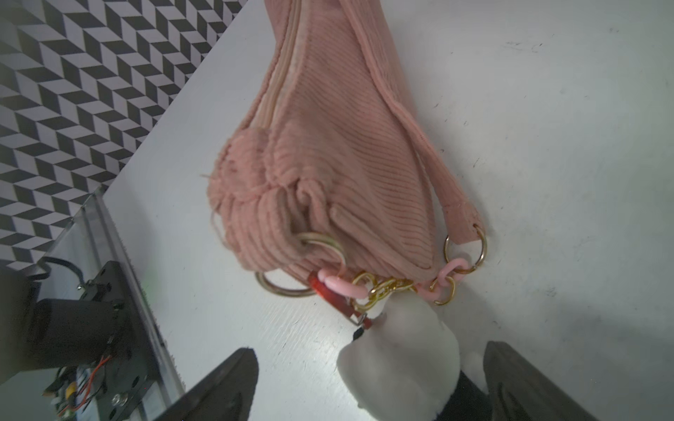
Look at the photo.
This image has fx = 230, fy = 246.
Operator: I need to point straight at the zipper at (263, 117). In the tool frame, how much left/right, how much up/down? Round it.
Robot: Left: 4 cm / up: 8 cm
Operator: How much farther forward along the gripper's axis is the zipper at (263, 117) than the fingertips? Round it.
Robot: Roughly 4 cm
